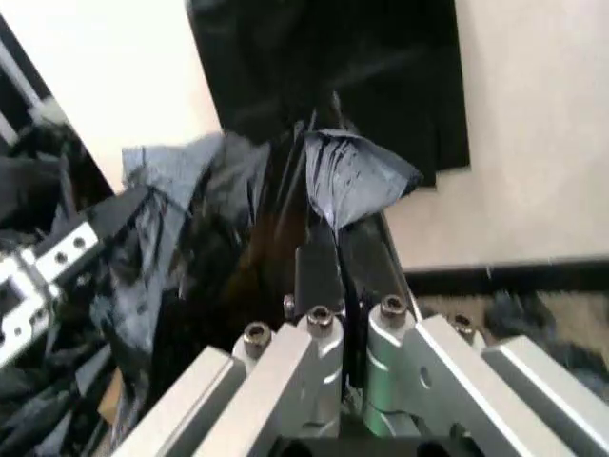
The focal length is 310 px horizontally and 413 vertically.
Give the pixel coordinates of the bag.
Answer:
(357, 171)

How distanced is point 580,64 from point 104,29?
0.69 m

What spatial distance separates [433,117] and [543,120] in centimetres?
13.8

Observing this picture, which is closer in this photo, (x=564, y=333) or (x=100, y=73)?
(x=564, y=333)

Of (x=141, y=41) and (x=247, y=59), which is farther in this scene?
(x=141, y=41)

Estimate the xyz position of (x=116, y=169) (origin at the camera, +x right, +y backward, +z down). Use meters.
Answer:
(-0.426, -0.708, -0.103)

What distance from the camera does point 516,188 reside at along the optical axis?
0.43m

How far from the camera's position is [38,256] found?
158 millimetres

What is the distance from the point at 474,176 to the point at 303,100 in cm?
25.9

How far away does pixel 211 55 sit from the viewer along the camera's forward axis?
0.43 meters

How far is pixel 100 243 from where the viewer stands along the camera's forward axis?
17.6cm

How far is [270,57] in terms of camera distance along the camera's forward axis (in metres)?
0.41

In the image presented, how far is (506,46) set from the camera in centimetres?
35.6

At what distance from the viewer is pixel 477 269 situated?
0.51 metres

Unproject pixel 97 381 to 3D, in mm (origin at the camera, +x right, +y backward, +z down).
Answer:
(-462, -693, 258)

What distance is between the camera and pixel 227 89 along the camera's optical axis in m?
0.45

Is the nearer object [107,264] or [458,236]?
[107,264]

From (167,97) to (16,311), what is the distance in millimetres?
476
